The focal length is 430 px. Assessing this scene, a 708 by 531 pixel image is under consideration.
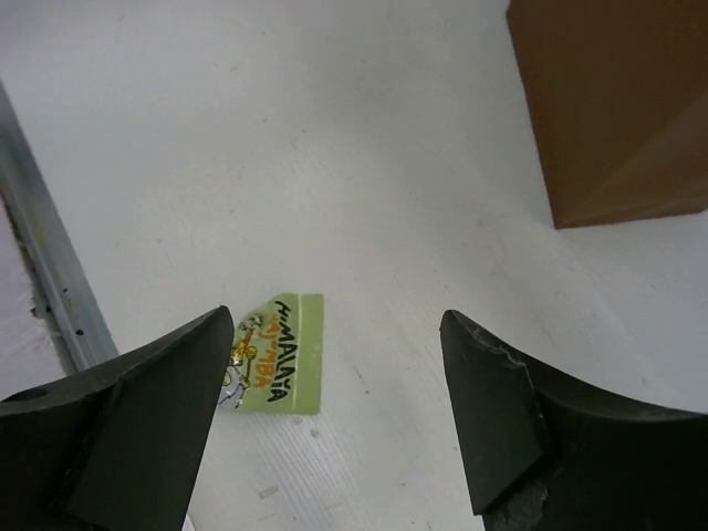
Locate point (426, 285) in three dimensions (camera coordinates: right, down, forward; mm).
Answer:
(55, 11, 332)

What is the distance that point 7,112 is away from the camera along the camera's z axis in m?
0.420

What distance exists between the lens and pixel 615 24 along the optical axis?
0.730ft

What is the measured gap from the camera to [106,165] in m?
0.390

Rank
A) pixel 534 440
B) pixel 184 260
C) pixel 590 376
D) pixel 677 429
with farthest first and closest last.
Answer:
pixel 184 260 → pixel 590 376 → pixel 534 440 → pixel 677 429

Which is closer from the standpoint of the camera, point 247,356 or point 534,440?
point 534,440

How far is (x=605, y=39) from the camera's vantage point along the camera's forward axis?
0.233 m

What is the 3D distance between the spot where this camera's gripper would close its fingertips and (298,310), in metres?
0.189

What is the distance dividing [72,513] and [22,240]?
16.08 inches

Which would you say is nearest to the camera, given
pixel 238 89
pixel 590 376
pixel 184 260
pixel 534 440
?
pixel 534 440

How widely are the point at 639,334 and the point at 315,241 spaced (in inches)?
9.82

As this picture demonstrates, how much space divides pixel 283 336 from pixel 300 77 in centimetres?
23.5

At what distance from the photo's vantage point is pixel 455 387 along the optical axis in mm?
132

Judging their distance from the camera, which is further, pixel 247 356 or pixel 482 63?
pixel 482 63

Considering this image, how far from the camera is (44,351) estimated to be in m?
0.347

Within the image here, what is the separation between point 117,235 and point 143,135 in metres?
0.097

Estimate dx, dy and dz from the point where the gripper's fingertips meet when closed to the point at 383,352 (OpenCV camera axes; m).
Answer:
(0.028, 0.043, 0.173)

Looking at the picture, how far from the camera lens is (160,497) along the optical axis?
0.096 m

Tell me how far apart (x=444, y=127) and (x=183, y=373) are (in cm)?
31.9

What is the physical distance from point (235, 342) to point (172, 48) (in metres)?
0.302

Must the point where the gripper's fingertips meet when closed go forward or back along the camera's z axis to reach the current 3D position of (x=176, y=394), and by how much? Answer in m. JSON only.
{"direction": "back", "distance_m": 0.046}

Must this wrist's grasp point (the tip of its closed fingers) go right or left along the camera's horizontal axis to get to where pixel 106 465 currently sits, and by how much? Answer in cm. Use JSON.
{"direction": "left", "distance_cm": 3.7}

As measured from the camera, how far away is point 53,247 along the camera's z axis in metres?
0.381

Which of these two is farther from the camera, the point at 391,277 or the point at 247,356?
the point at 391,277

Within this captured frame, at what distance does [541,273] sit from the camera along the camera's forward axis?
325 millimetres

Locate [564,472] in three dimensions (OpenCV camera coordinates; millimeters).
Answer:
(31, 30, 63)

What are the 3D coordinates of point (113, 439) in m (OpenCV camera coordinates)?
(-0.043, 0.030, 0.076)
